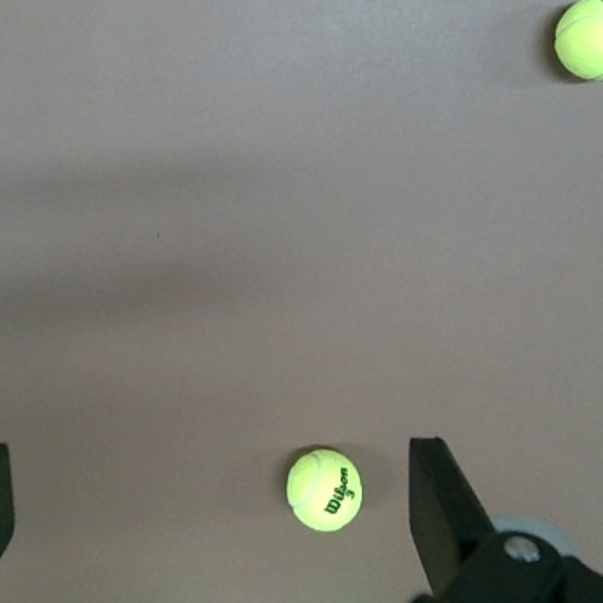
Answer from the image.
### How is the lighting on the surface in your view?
The lighting is soft and somewhat dim, with faint, blurry shadows on the surface.

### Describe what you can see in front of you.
Two yellow-green tennis balls rest on a plain greyish surface, one near the bottom centre and the other partly cut off at the top right corner. Dark gripper parts show at the lower right and at the left edge, with a pale rounded shape partly hidden behind the one on the right.

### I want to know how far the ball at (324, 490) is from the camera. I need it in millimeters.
595 mm

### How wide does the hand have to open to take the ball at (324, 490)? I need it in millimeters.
69 mm

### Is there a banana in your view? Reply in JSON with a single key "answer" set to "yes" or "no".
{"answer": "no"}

